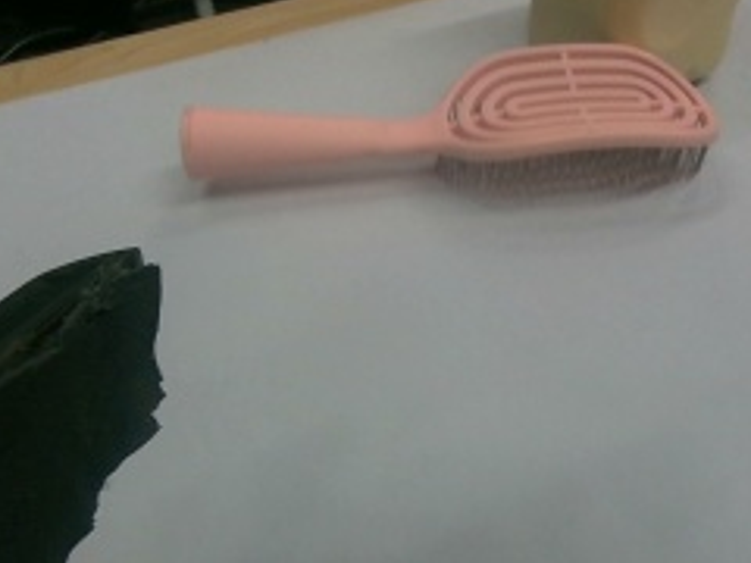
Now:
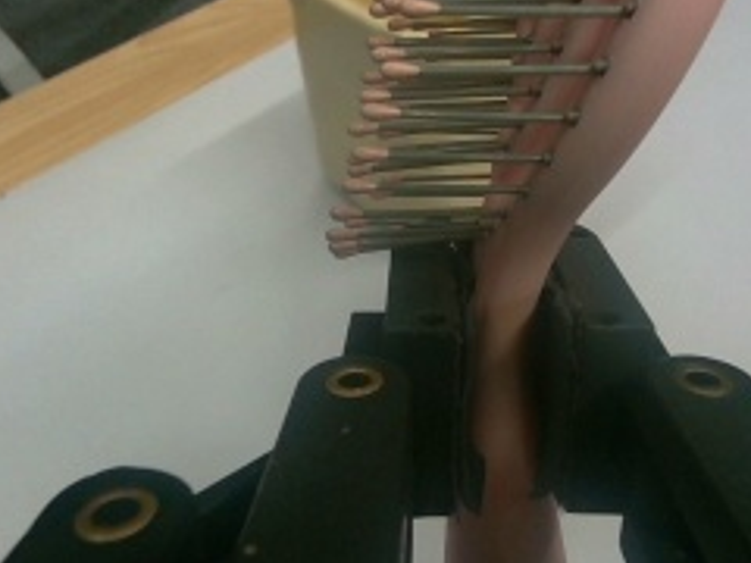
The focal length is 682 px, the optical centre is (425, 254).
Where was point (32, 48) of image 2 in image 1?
hidden
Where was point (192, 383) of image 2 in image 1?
[394, 159]
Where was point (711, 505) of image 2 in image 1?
on the gripper
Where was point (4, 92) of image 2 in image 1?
hidden
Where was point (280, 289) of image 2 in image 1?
hidden
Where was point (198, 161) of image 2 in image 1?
[420, 38]
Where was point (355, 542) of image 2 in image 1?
on the gripper
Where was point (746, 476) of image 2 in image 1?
on the gripper
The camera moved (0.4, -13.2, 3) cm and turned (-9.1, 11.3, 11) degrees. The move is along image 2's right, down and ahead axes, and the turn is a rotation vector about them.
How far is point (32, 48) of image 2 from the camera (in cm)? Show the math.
In image 1: hidden, so can't triangulate
Estimated depth ≈ 142.5 cm
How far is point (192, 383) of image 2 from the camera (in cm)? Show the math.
In image 1: (394, 159)
Lens distortion: small
Without the rotation = (394, 159) rotated by (9.1, -11.3, -11) degrees = (223, 62)
Disparity in y = 62 - 383 = -321 px
Pixels from centre = 62 - 254 = -192 px
Depth = (focal length * move down - pixels from centre * move ahead) / disparity = (682 * (-13.2) - (-192) * 3) / (-321) = (-9002.4 - (-576)) / (-321) = -8426.4 / (-321) = 26.3 cm
